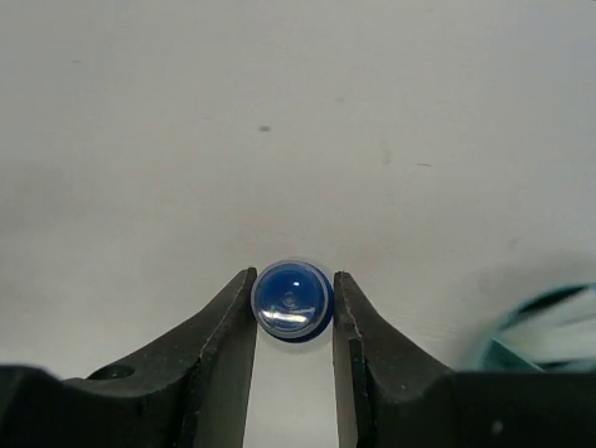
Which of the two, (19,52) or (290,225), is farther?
(19,52)

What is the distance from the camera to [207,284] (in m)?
0.41

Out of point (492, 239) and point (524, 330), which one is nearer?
point (524, 330)

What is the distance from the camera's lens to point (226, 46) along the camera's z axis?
19.02 inches

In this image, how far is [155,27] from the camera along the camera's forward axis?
499 millimetres

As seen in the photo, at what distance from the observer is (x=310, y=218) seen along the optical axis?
415 millimetres

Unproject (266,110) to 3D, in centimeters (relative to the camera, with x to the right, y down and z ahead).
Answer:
(-2.8, -10.4, 45.4)

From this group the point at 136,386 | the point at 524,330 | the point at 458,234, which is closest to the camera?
the point at 136,386

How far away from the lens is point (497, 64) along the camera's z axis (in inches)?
17.58

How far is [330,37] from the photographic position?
0.47 metres

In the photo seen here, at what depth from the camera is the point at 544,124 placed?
1.384ft

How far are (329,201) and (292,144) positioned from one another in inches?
2.50

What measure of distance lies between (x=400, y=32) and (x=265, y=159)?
0.18 metres

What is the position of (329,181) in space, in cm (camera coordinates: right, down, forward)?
(2.7, -3.7, 42.4)

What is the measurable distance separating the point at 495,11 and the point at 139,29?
351mm

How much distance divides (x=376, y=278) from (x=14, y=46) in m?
0.43

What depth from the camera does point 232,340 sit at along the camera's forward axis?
102mm

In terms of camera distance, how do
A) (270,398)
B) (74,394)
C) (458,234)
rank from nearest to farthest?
(74,394), (270,398), (458,234)

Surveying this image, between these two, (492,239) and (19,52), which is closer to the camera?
(492,239)

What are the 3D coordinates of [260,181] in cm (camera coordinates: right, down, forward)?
(-3.2, -3.7, 43.1)

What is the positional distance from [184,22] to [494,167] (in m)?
0.33

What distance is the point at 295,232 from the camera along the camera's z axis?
41.2cm

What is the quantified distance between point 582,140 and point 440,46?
0.503ft
